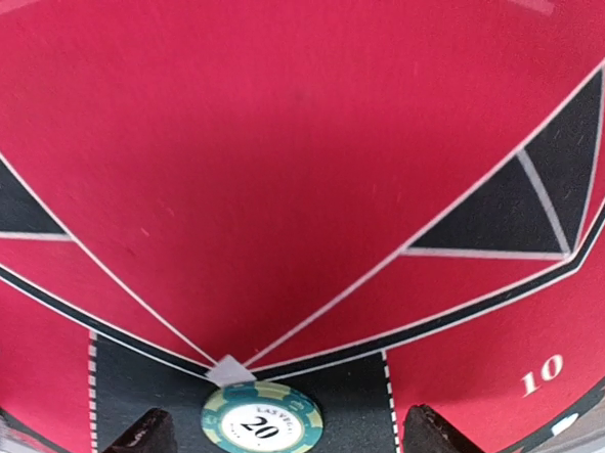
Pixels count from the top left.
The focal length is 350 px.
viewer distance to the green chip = 101 millimeters
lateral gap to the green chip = Left by 10 millimeters
